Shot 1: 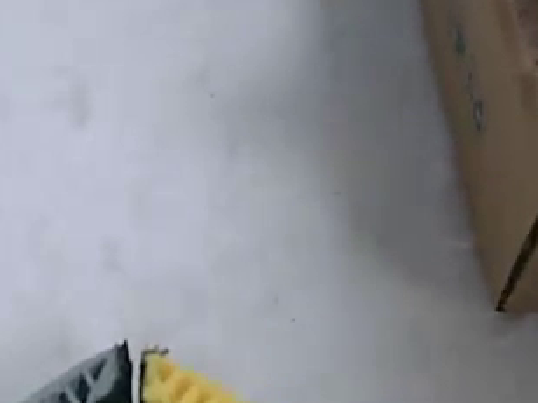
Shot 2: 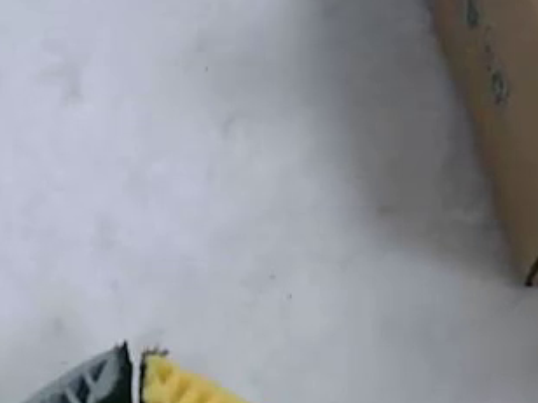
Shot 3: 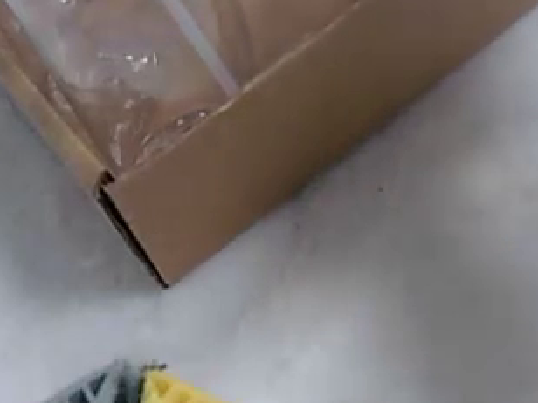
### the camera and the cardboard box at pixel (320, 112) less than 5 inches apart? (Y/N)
N

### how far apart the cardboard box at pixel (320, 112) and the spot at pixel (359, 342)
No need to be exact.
2 inches

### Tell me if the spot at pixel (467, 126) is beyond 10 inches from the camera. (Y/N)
N

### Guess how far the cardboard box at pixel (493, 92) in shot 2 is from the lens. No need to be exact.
8 inches

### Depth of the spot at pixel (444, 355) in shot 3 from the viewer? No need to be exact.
7 inches

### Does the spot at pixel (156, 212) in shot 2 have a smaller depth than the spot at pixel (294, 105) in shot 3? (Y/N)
N

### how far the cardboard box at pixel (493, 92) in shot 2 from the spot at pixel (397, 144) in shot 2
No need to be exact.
1 inch

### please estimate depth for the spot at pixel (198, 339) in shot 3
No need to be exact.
8 inches

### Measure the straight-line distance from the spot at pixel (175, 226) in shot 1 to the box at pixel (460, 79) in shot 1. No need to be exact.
3 inches

